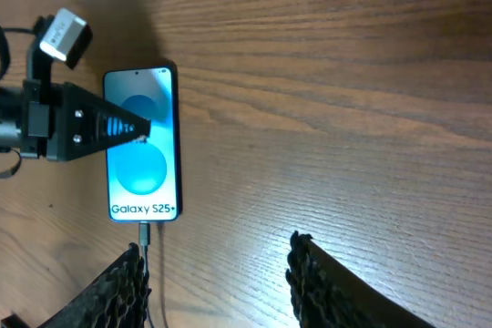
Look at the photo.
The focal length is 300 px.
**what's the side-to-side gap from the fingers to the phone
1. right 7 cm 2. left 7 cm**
2

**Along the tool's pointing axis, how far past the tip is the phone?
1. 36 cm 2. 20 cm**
2

